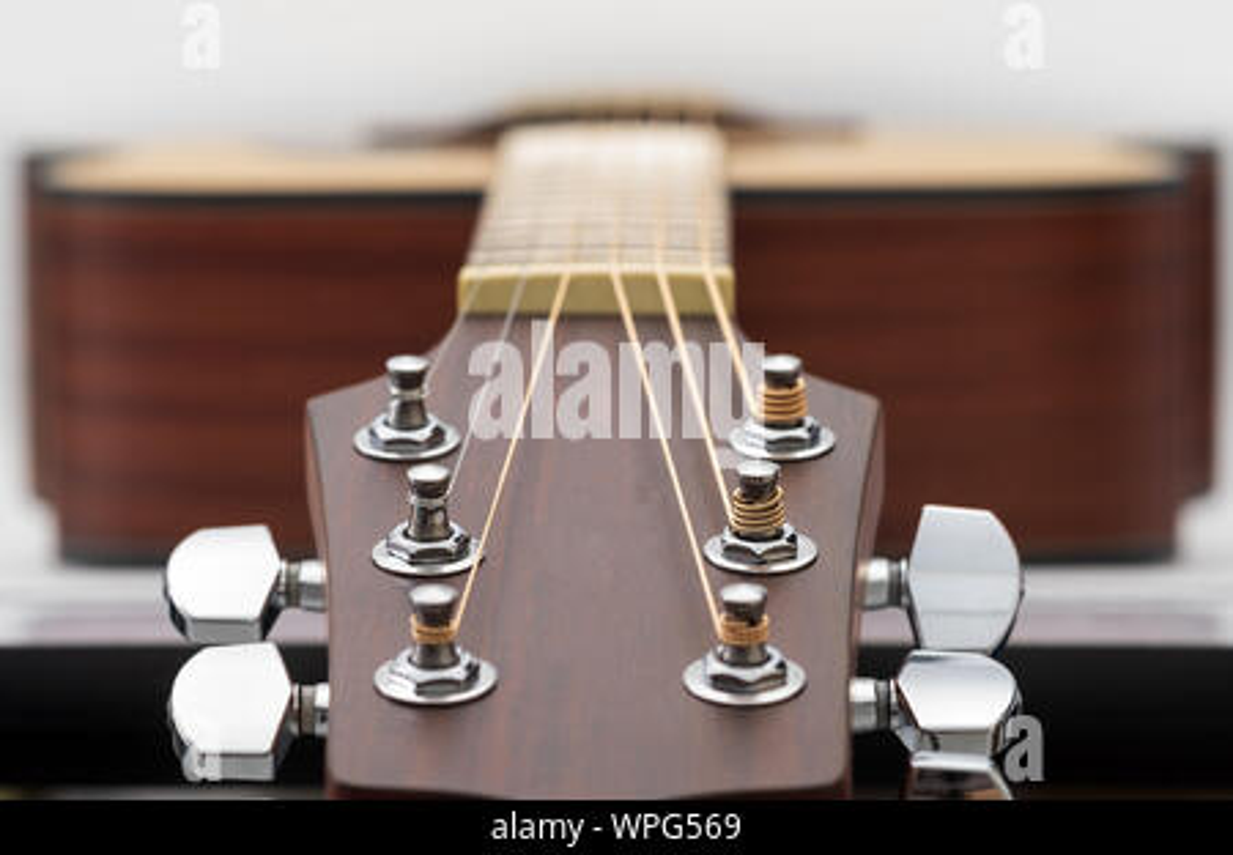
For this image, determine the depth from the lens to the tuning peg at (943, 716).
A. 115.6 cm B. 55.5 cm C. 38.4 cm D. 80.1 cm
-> C. 38.4 cm
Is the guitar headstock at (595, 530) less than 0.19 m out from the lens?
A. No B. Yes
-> A. No
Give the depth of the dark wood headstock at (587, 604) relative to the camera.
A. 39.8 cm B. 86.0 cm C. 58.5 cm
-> A. 39.8 cm
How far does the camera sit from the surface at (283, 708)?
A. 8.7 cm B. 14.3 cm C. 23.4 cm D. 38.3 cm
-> D. 38.3 cm
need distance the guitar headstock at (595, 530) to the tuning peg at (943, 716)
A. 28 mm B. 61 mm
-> B. 61 mm
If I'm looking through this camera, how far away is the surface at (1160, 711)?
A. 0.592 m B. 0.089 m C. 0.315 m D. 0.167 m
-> A. 0.592 m
